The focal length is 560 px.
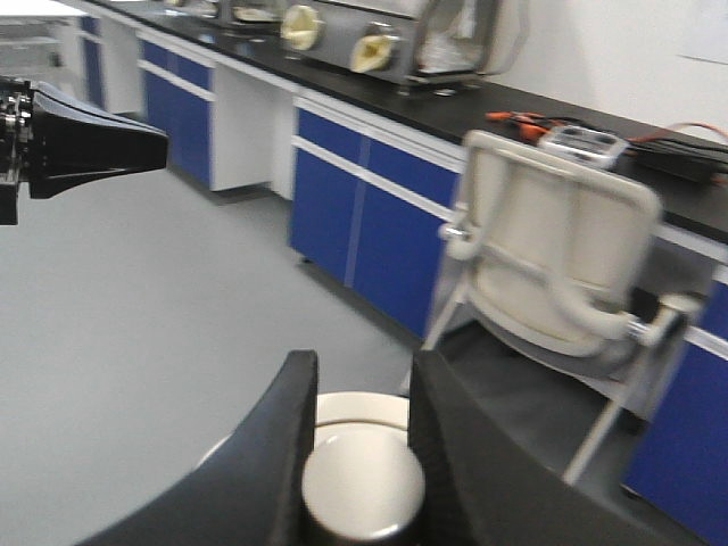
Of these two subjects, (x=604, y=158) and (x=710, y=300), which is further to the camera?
(x=604, y=158)

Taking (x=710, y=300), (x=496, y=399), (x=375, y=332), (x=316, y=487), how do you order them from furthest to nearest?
(x=375, y=332) > (x=496, y=399) > (x=710, y=300) > (x=316, y=487)

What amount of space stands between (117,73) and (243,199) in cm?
141.2

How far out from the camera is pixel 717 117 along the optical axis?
163.4 cm

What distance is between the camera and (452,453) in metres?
0.081

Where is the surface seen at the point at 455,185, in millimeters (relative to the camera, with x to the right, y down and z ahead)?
(250, -191, 1533)

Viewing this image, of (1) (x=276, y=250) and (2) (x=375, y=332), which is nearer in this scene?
(2) (x=375, y=332)

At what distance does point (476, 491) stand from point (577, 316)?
1.122 m

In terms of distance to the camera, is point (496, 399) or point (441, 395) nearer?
point (441, 395)

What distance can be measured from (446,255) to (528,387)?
51.2 centimetres

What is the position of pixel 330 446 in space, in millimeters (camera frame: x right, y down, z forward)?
(-6, 32, 93)

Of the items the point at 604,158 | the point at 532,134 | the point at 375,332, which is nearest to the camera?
the point at 604,158

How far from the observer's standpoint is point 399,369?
5.798 ft

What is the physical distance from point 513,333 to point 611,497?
0.513 meters

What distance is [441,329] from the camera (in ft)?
5.164

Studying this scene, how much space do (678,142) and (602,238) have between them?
537 mm

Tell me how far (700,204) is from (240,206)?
2.057 m

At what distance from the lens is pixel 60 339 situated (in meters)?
1.732

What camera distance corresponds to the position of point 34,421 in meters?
1.438

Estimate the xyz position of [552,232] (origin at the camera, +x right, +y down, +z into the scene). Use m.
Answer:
(0.372, -0.045, 1.112)

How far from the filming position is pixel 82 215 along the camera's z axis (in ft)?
8.215

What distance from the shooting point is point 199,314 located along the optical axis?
6.301 ft

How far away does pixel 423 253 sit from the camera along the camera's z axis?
169.0 cm
